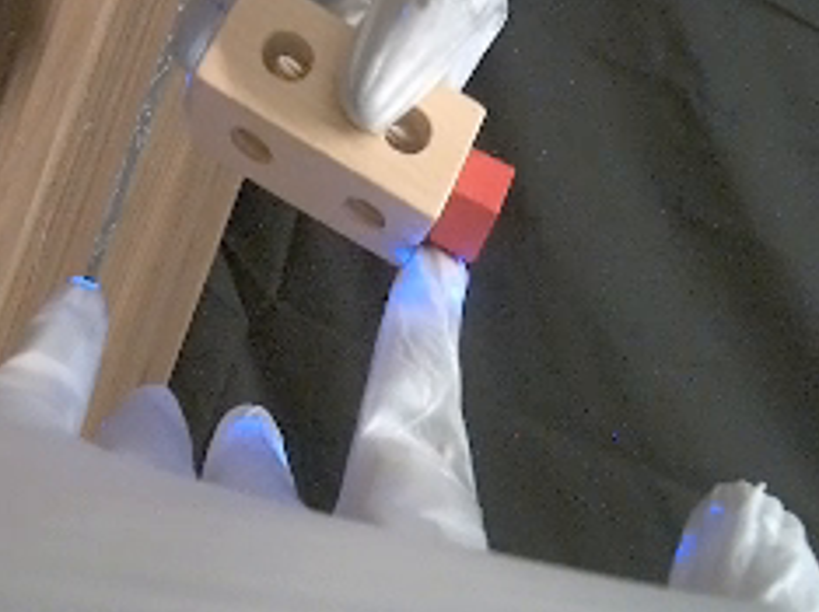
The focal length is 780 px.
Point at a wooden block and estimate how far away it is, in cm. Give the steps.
Location: (369, 180)
Endpoints: (211, 47), (450, 194)
Apparent span = sqrt((450 - 211)**2 + (194 - 47)**2) = 281 px
True span ~ 6.2 cm
Distance = focal length * true span / apparent span = 780 * 6.2 / 281 = 17.2 cm
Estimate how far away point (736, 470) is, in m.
0.67
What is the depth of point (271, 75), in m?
0.18
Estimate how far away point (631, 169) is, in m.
0.66
